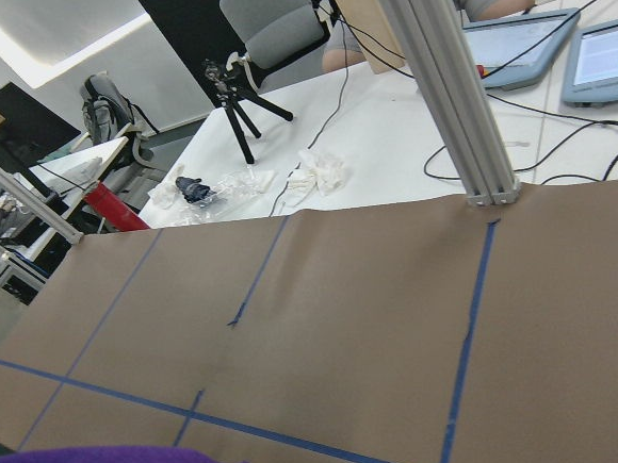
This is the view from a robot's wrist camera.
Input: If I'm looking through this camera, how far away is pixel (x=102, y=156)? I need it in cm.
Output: ~222.9 centimeters
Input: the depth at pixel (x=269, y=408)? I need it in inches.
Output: ~26.8 inches
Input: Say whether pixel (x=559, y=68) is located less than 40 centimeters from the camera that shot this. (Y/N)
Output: N
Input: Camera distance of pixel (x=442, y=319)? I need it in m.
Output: ~0.626 meters
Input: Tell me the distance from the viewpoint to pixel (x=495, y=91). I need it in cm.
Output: ~103.7 centimeters
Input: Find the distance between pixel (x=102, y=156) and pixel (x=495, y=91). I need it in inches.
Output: ~70.2 inches
